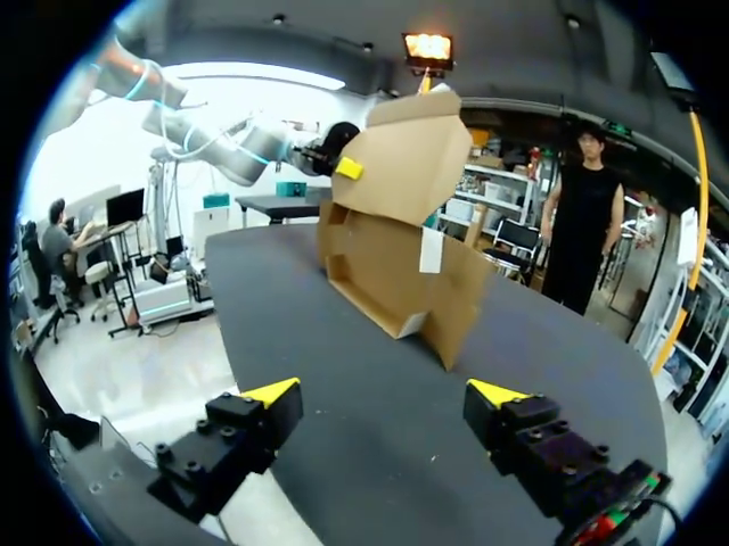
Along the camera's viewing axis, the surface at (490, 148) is 218.1 cm out.
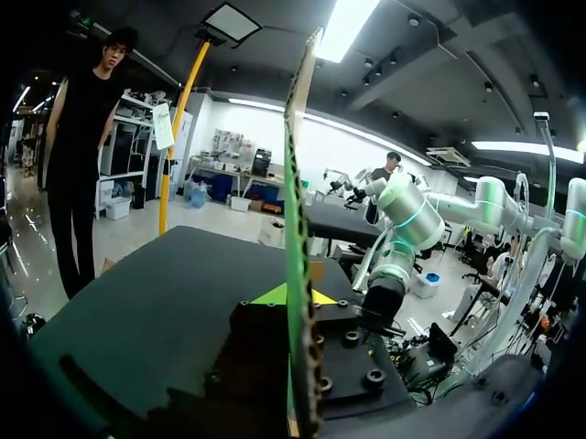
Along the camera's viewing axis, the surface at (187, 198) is 352.6 cm out.
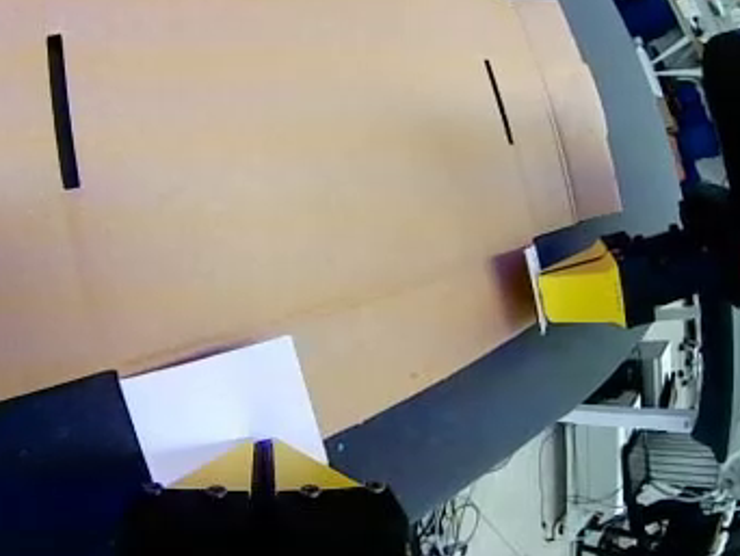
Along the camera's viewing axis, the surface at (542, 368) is 20.9 cm out.
